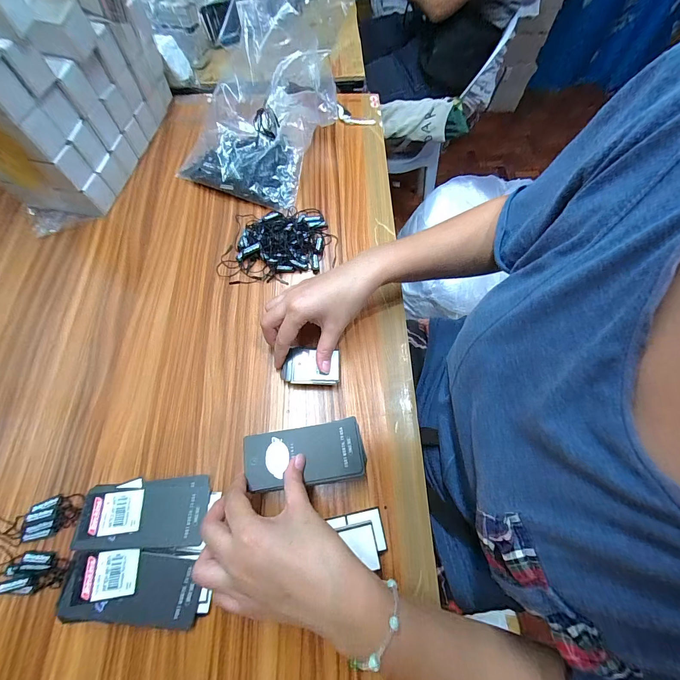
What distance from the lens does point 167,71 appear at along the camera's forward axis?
51.0cm

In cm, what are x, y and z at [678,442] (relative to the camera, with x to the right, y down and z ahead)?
(14.9, 4.5, 13.8)

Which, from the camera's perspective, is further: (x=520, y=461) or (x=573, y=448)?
(x=520, y=461)

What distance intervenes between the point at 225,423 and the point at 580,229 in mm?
349

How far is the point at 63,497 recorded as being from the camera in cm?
30.7

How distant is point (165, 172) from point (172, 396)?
1.187 feet

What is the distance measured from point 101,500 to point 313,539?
0.702 ft

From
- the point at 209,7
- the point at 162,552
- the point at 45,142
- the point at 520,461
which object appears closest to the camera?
the point at 520,461

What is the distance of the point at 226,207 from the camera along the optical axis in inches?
17.96

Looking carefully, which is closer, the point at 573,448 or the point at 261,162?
the point at 573,448

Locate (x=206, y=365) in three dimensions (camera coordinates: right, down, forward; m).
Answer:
(-0.155, 0.030, 0.363)

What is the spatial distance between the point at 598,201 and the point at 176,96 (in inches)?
26.16

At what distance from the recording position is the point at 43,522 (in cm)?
29.3

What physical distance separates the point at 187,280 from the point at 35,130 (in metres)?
0.215

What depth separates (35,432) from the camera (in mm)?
339

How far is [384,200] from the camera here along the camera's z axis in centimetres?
47.6

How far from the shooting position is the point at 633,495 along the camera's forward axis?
0.144m

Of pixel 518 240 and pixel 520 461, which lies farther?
pixel 518 240

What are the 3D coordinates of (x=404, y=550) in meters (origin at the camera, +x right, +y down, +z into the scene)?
(0.061, 0.198, 0.295)

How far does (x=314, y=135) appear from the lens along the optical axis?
1.668 ft

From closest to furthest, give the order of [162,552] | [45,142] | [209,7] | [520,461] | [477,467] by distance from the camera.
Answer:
[520,461]
[477,467]
[162,552]
[45,142]
[209,7]

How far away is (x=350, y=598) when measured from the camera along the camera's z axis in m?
0.203
